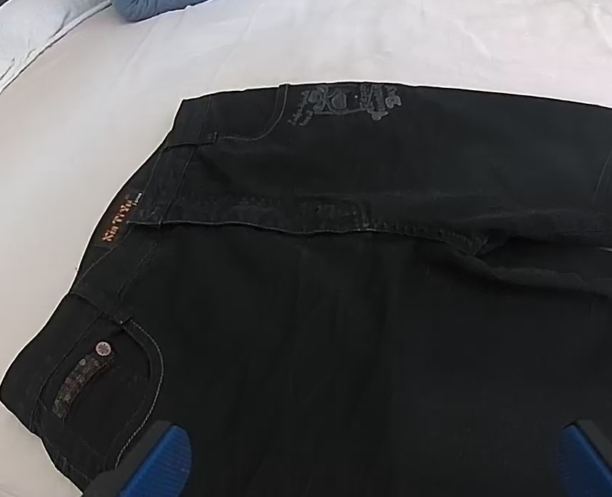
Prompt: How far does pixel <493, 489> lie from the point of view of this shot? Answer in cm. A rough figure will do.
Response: 18

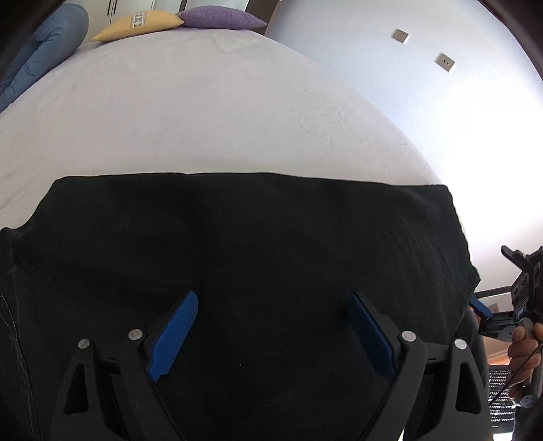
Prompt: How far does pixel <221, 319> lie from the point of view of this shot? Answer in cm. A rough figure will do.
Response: 11

